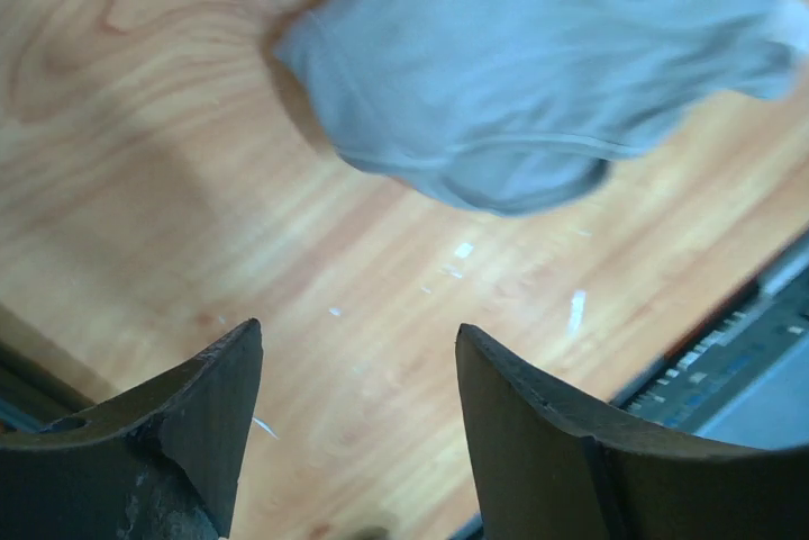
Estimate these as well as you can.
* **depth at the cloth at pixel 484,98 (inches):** 7.9
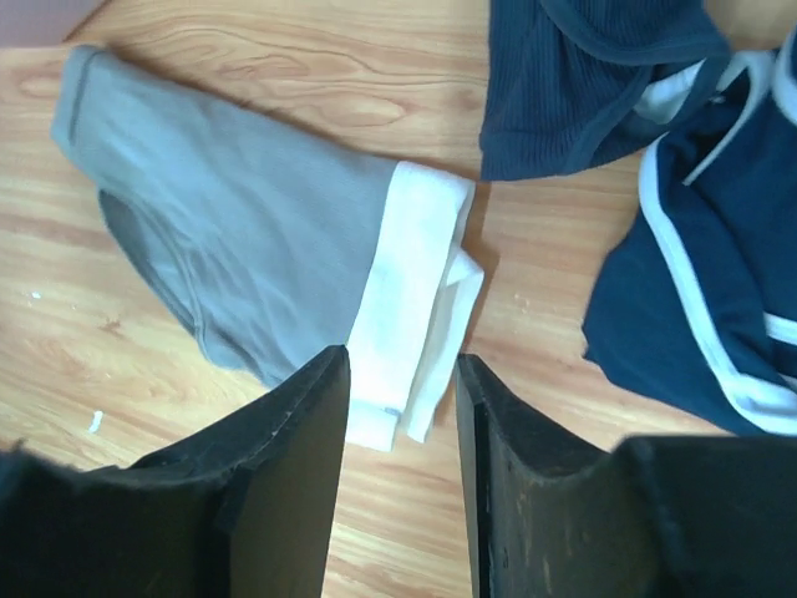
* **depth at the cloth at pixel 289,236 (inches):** 10.1
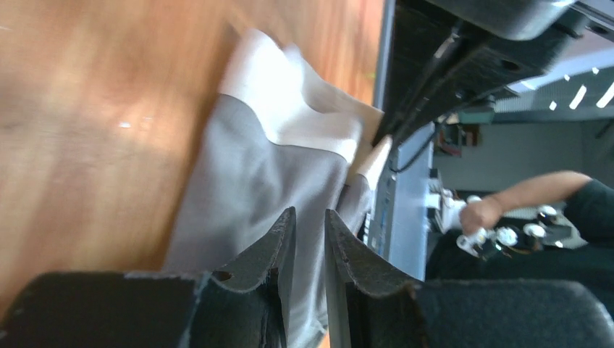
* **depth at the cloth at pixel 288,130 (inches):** 6.6
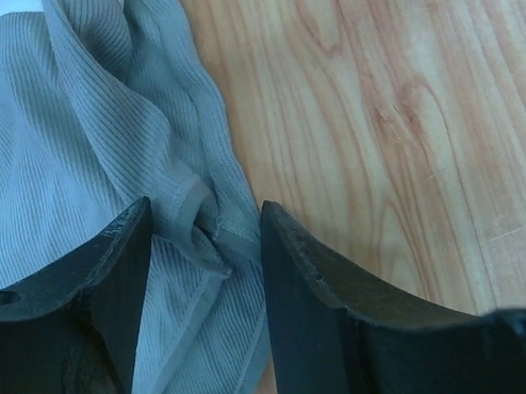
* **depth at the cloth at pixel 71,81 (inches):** 5.4
